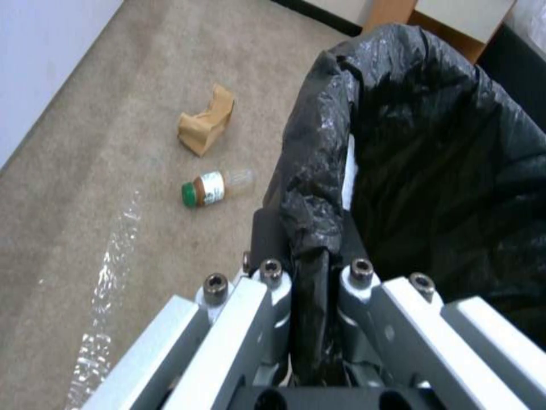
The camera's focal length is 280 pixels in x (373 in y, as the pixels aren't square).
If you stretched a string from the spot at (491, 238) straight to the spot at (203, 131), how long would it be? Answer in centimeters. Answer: Roughly 59.3 centimeters
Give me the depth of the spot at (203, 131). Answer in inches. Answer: Roughly 26.3 inches
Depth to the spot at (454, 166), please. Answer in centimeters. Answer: Roughly 18.6 centimeters
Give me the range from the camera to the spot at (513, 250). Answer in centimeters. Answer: Roughly 18.5 centimeters
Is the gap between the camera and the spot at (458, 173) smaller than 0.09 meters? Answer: No
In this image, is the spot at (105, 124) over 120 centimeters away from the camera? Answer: No
